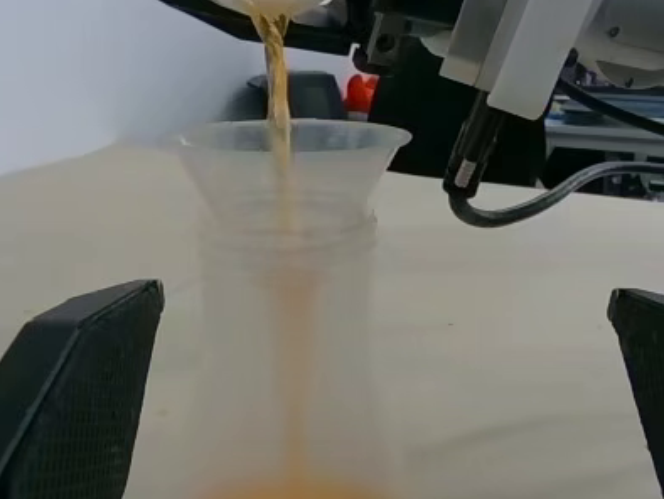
Operator: What distance is point (658, 380) from the camera at?
Robot: 0.087 m or so.
Operator: Please report the distance between the lens and point (353, 19).
Robot: Roughly 0.234 m from the viewpoint.
Operator: Checking: how far is point (452, 71) from my camera right now?
Robot: It's about 0.191 m away.
Operator: Guess how far point (496, 80) is from the lens.
Robot: 0.184 m or so.
Operator: What's the range from the camera to point (553, 9)?
Robot: 0.172 m.
